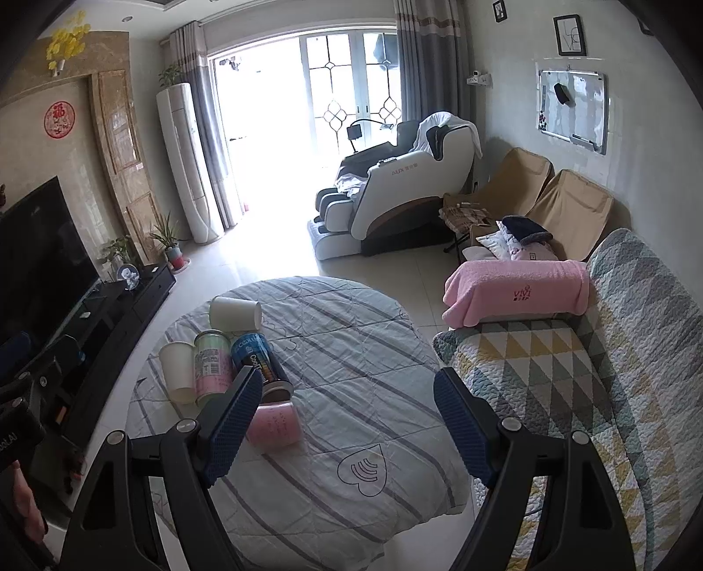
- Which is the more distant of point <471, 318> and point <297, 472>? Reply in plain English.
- Probably point <471, 318>.
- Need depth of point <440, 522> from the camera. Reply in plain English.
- Point <440, 522> sits about 67.0cm away.
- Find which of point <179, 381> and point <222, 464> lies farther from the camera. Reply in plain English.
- Point <179, 381> sits farther back.
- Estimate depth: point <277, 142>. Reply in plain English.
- It's roughly 270.2cm from the lens.
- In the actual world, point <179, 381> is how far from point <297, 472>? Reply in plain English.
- 22.4cm
